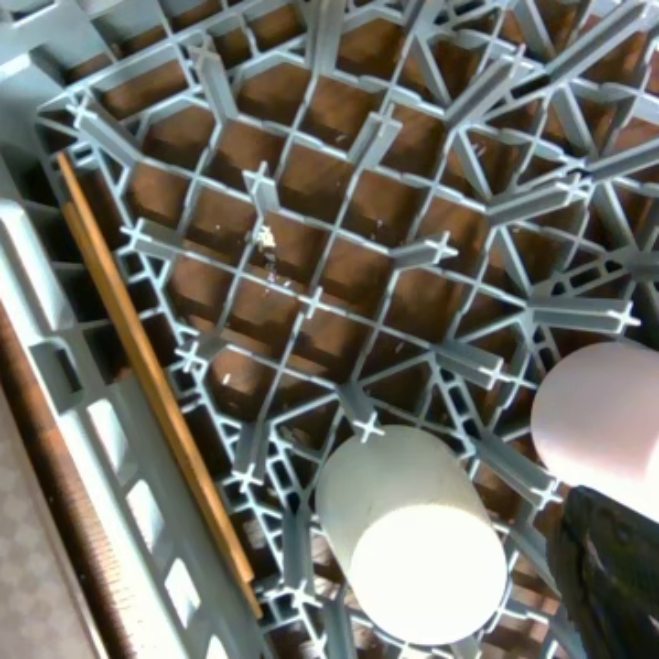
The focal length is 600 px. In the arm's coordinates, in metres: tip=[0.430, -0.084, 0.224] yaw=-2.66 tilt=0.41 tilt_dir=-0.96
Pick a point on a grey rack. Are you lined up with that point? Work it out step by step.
Grey rack: pixel (632, 259)
Where the gripper would land: (276, 384)
Error right in the image ≈ 0.177 m
Error up in the image ≈ 0.065 m
Image right, in the arm's axes = (cos(yaw), sin(yaw)) = (cos(-2.66), sin(-2.66)) = (-0.886, -0.463)
Image up, in the arm's axes = (-sin(yaw), cos(yaw)) = (0.463, -0.886)
Move = error right × image right + error up × image up = 0.177 × (-0.886, -0.463) + 0.065 × (0.463, -0.886) = (-0.127, -0.140) m
New position = tip + move = (0.430, -0.084) + (-0.127, -0.140) = (0.303, -0.224) m
Length of the move = √((-0.127)² + (-0.140)²) = 0.189 m
Lined up (within 0.02 m)? 0.189 ≥ 0.02, so no
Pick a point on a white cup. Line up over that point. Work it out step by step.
White cup: pixel (416, 548)
Where the gripper would land: (276, 384)
Error right in the image ≈ 0.054 m
Error up in the image ≈ -0.050 m
Image right, in the arm's axes = (cos(yaw), sin(yaw)) = (cos(-2.66), sin(-2.66)) = (-0.886, -0.463)
Image up, in the arm's axes = (-sin(yaw), cos(yaw)) = (0.463, -0.886)
Move = error right × image right + error up × image up = 0.054 × (-0.886, -0.463) + (-0.050) × (0.463, -0.886) = (-0.071, 0.019) m
New position = tip + move = (0.430, -0.084) + (-0.071, 0.019) = (0.359, -0.065) m
Length of the move = √((-0.071)² + 0.019²) = 0.073 m
Lined up before moving (within 0.02 m)? 0.073 ≥ 0.02, so no
